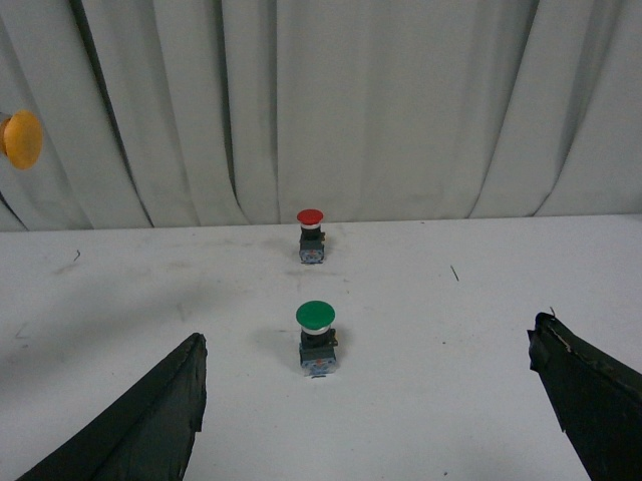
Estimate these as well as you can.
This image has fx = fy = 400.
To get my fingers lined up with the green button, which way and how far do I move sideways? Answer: Left: 15 millimetres
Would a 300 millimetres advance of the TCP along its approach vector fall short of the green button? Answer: No
